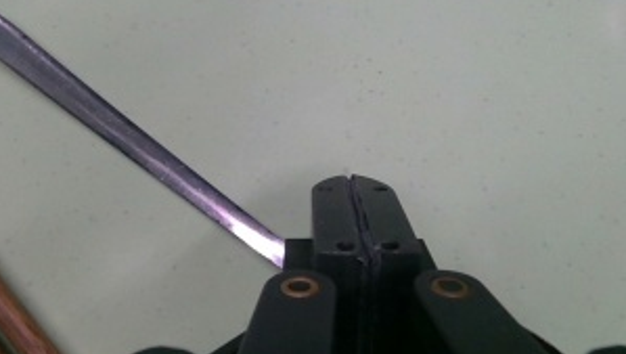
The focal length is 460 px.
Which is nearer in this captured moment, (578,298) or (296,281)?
(296,281)

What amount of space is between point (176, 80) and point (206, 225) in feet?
0.14

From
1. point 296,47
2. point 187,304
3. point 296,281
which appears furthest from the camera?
point 296,47

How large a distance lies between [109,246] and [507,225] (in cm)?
10.2

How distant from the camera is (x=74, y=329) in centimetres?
10.6

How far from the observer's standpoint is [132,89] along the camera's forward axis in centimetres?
12.7

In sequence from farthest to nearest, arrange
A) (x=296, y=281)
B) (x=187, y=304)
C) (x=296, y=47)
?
(x=296, y=47) > (x=187, y=304) > (x=296, y=281)

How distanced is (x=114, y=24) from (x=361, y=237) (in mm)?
102

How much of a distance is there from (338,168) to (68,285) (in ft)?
0.24

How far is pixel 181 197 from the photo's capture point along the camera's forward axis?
0.12 metres

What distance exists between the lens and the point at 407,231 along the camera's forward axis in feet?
0.27

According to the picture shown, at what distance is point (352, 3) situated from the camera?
0.460 feet

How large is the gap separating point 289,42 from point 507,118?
0.07 m

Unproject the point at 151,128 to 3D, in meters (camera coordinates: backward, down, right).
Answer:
(-0.123, -0.013, -0.044)

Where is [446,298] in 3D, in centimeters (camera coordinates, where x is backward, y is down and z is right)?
(-6.8, 1.8, 2.0)

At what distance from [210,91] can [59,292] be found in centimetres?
6.5

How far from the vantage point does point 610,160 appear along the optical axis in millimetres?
127

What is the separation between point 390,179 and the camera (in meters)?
0.12

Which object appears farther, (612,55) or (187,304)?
(612,55)

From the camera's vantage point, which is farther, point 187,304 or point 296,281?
point 187,304

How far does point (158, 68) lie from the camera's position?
0.425 feet

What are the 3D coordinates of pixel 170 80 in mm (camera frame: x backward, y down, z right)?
(-128, -27, -40)

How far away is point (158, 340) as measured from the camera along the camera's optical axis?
10.6 cm
